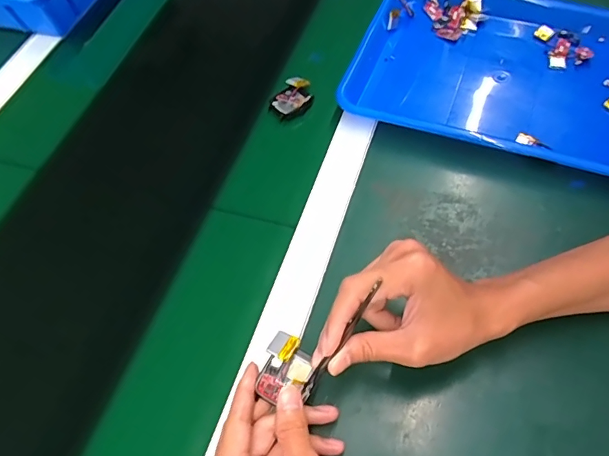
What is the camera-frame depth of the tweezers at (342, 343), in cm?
32.8
